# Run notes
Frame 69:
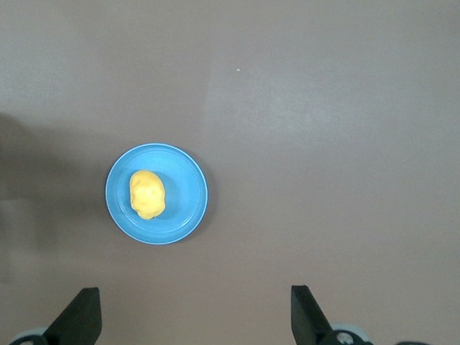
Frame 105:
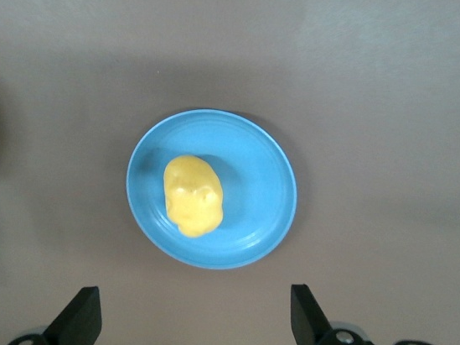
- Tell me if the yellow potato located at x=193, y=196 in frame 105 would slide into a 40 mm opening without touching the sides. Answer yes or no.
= no
